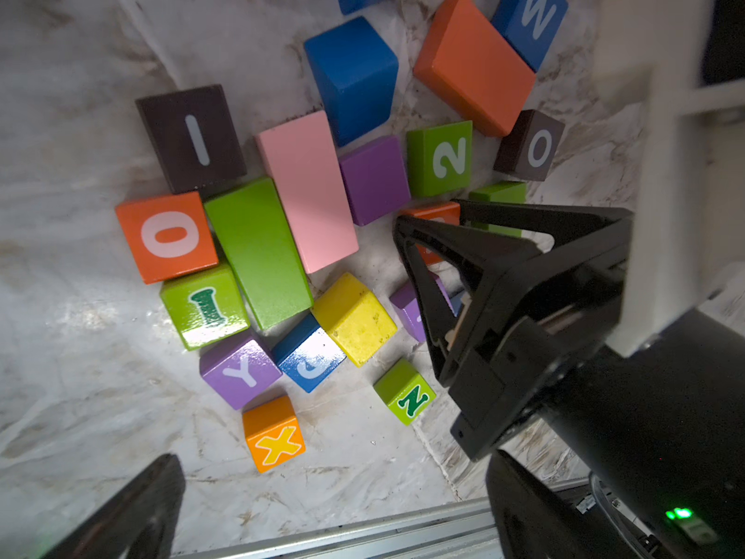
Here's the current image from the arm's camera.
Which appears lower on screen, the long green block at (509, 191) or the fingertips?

the fingertips

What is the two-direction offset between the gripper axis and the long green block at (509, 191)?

right by 3.9 inches; up by 2.2 inches

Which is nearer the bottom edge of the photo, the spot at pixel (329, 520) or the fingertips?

the spot at pixel (329, 520)

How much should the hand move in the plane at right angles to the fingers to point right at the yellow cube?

right by 0.3 inches; up by 0.4 inches

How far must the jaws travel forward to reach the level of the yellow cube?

2.6 inches

